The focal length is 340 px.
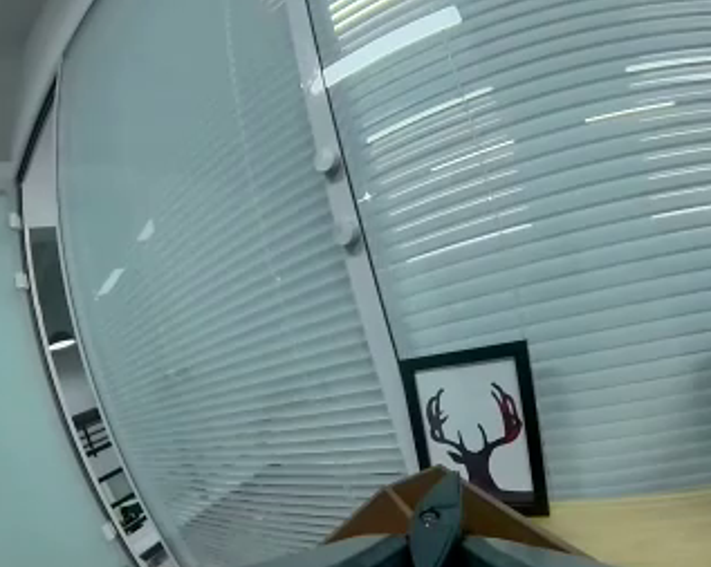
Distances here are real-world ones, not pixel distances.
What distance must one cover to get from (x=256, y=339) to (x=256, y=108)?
377mm

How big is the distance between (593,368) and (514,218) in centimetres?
19.3

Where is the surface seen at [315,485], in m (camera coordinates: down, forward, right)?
(0.346, 0.534, -0.086)

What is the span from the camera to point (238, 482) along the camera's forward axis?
25.86 inches

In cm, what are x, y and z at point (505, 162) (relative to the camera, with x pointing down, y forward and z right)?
(-14.4, 36.3, 16.2)

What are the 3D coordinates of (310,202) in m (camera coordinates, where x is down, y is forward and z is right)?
(-0.115, 0.505, -0.065)

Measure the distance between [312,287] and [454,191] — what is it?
0.778 feet

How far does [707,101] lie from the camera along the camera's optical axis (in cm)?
23.7

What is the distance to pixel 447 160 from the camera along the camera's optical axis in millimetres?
400

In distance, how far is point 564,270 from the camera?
327 mm

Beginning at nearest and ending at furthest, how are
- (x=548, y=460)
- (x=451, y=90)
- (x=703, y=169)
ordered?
(x=703, y=169) < (x=548, y=460) < (x=451, y=90)

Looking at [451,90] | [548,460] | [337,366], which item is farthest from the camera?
[337,366]

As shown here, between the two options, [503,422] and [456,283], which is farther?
[456,283]

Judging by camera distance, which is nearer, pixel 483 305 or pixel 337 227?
pixel 483 305

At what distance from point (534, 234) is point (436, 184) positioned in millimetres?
132

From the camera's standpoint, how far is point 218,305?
24.75 inches

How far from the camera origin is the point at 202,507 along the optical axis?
2.510 feet

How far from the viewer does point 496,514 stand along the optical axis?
168 millimetres

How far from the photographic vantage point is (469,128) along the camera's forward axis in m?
0.38

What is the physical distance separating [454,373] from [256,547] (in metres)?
0.71

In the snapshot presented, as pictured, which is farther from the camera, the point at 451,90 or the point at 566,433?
the point at 451,90

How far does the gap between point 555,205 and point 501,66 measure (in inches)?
7.15

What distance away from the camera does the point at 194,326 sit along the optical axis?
67.7 cm
